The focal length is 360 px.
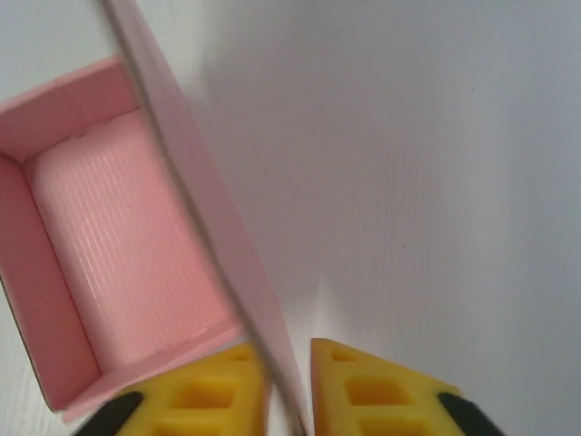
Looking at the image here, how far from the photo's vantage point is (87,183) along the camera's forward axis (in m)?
0.209

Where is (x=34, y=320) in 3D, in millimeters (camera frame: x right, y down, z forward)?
(-123, 49, 167)

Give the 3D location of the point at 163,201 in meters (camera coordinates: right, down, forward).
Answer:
(-0.075, -0.010, 0.208)

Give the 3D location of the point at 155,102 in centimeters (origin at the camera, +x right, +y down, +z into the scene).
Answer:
(-8.6, -7.3, 22.2)

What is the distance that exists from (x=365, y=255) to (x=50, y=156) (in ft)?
0.651

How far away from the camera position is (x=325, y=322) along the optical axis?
0.202 metres

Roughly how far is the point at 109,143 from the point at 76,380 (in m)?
0.132

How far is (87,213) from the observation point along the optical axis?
8.08 inches

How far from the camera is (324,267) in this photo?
8.19 inches

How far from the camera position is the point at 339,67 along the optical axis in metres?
0.232

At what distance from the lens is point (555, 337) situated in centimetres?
20.6

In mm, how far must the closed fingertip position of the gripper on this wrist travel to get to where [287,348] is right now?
107

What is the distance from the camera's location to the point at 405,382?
0.069 metres

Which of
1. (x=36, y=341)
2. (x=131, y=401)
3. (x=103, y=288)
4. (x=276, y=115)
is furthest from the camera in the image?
(x=276, y=115)

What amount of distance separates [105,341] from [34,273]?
51 millimetres

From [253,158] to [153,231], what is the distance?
72mm

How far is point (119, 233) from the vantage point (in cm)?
20.3

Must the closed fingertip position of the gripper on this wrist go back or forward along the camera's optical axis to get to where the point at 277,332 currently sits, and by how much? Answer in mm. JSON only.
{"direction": "forward", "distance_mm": 101}

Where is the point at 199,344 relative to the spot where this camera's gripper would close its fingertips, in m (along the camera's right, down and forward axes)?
(-0.048, 0.029, 0.085)

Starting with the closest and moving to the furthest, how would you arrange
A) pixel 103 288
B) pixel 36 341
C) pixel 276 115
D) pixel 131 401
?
pixel 131 401
pixel 36 341
pixel 103 288
pixel 276 115

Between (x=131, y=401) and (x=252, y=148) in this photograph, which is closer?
(x=131, y=401)

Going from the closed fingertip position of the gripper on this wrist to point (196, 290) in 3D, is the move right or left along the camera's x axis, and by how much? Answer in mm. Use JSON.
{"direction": "left", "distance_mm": 54}

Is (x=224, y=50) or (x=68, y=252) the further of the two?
(x=224, y=50)

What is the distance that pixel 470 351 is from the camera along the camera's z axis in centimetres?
20.3

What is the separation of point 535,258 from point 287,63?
7.77 inches

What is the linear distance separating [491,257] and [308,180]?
121 millimetres

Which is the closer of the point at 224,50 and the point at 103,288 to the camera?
the point at 103,288
